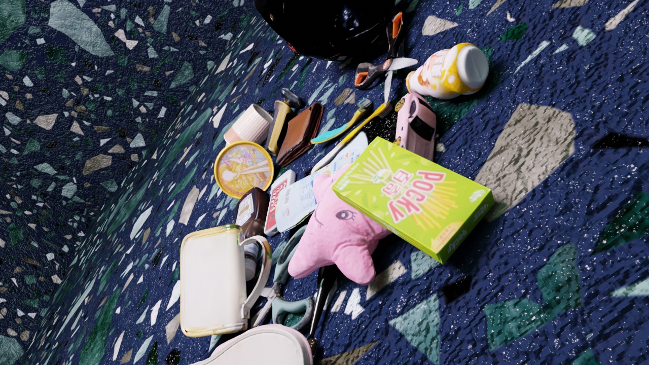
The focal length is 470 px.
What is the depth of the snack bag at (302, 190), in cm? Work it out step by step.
Edge pixels: (275, 219), (368, 143)
Real size ≈ 18.8 cm
Size in the image = sqrt((368 - 275)^2 + (219 - 143)^2) = 120 px
Distance = focal length * real size / size in the image = 470 * 18.8 / 120 = 73.6 cm
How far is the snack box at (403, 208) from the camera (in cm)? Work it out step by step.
Edge pixels: (357, 158), (471, 231)
Real size ≈ 14.3 cm
Size in the image = sqrt((471 - 357)^2 + (231 - 158)^2) = 135 px
Distance = focal length * real size / size in the image = 470 * 14.3 / 135 = 49.8 cm
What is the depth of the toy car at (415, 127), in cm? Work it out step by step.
Edge pixels: (416, 93), (414, 153)
Real size ≈ 7.6 cm
Size in the image = sqrt((416 - 414)^2 + (153 - 93)^2) = 60 px
Distance = focal length * real size / size in the image = 470 * 7.6 / 60 = 59.5 cm
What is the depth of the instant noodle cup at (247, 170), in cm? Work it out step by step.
Edge pixels: (213, 170), (274, 170)
Real size ≈ 12.7 cm
Size in the image = 274 - 213 = 61 px
Distance = focal length * real size / size in the image = 470 * 12.7 / 61 = 97.9 cm
